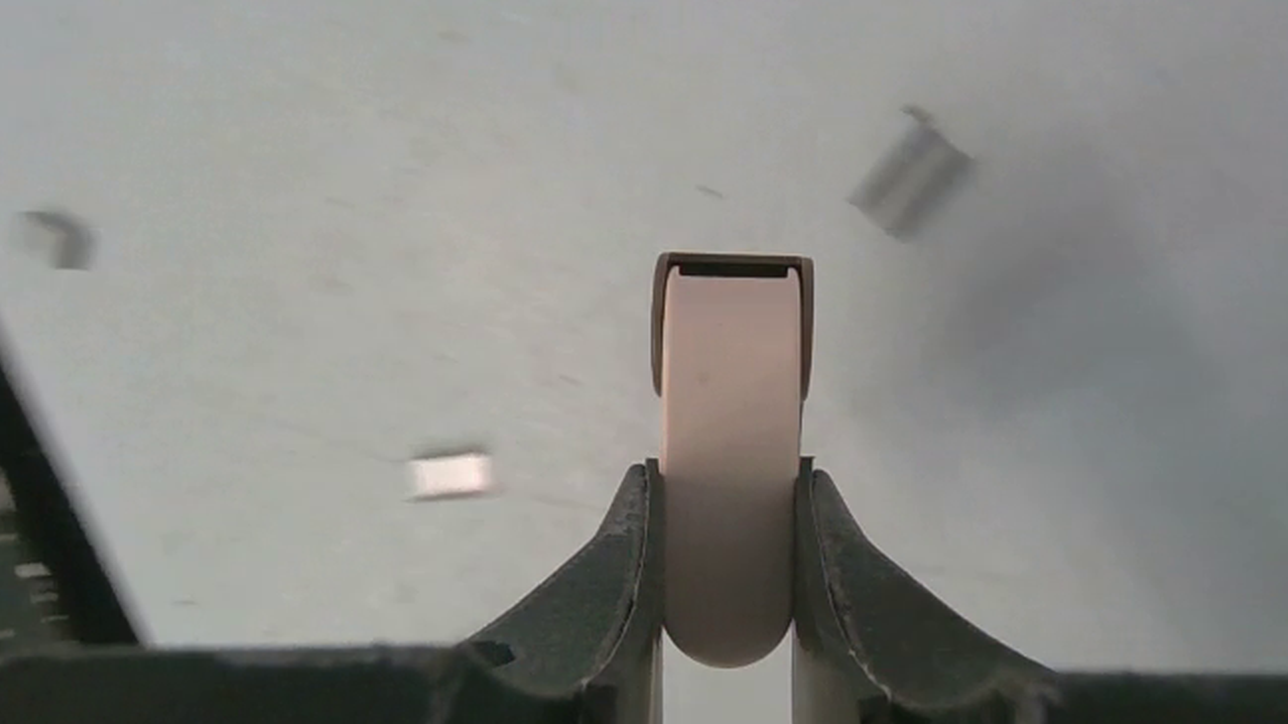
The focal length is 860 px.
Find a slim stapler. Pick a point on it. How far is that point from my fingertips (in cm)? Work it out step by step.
Where the fingertips would meet: at (736, 484), depth ~ 14.9 cm
Slim stapler: at (733, 367), depth ~ 13.5 cm
Forward = object depth - fingertip depth = 13.5 - 14.9 = -1.4 cm
Right of the fingertips ~ 0.0 cm
Down from the fingertips ~ -2.0 cm
Distance = sqrt(forward**2 + right**2 + down**2) = sqrt((-1.4)**2 + 0.0**2 + (-2.0)**2) = 2.4 cm
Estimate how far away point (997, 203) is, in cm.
20.4
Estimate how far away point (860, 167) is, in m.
0.212
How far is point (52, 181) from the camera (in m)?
0.293
